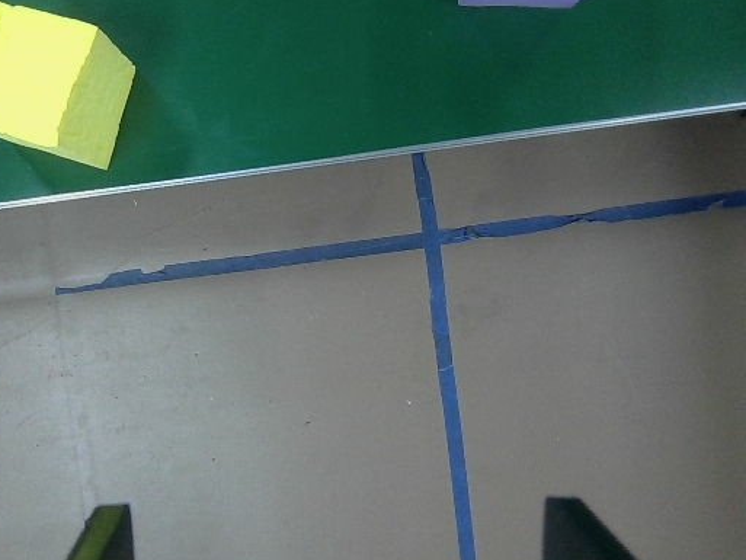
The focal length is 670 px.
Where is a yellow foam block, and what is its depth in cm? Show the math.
Position in the image: (45, 82)
Edge pixels: (25, 144), (63, 17)
Apparent span = √((63 − 25)² + (144 − 17)²) = 133 px
Physical span ≈ 6.0 cm
Depth = focal length × physical span / apparent span = 670 × 6.0 / 133 = 30.2 cm
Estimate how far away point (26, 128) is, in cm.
30.3
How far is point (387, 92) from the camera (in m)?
0.36
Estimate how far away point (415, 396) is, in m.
0.44
